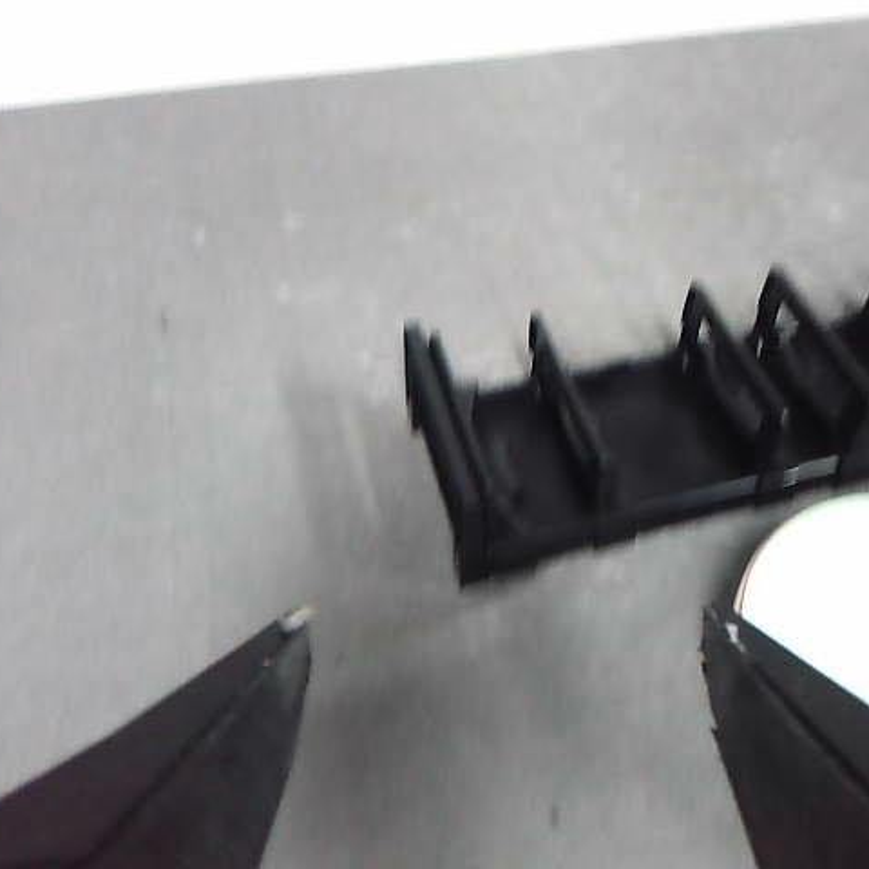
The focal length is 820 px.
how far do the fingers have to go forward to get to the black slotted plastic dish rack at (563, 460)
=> about 33.1 cm
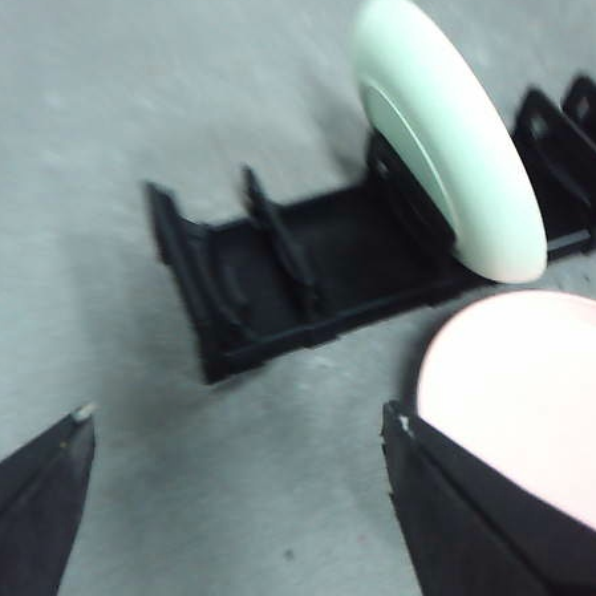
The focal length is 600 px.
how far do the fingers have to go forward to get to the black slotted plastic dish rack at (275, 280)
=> about 30.9 cm
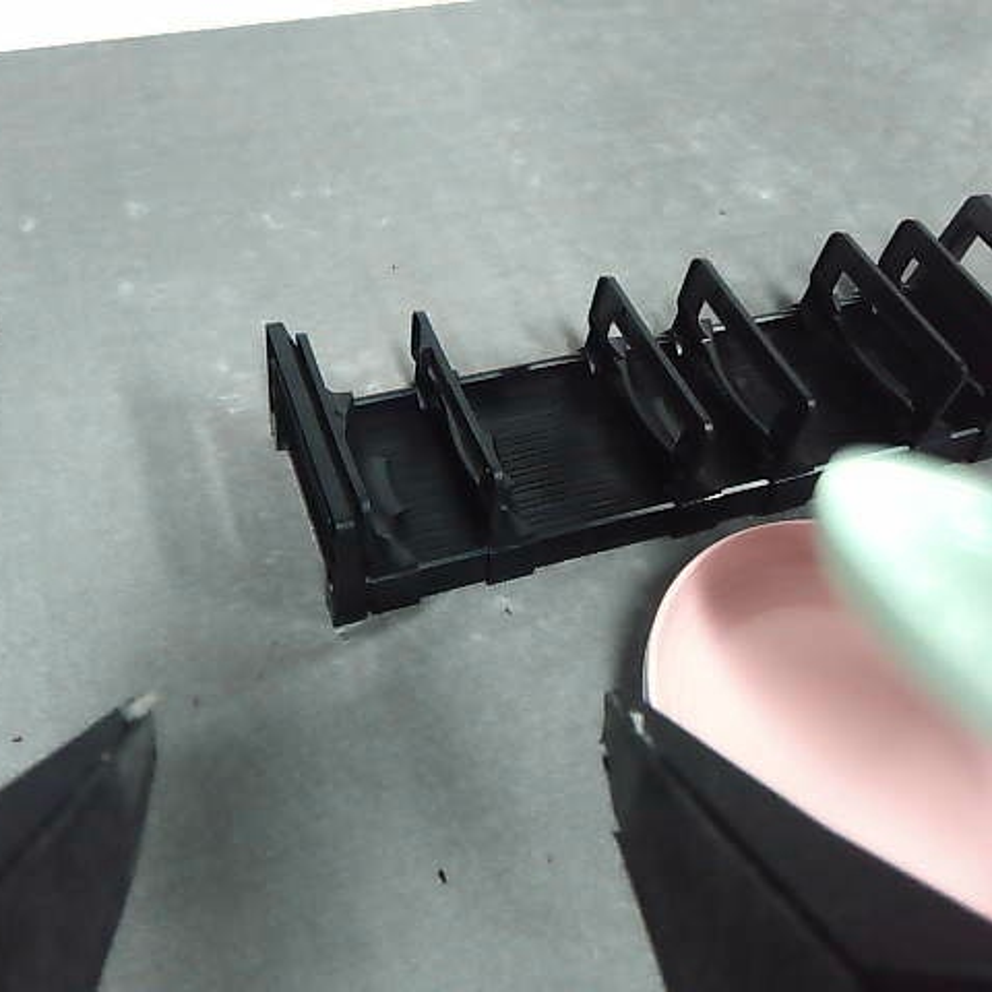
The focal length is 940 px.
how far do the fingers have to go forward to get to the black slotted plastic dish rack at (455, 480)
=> about 33.4 cm
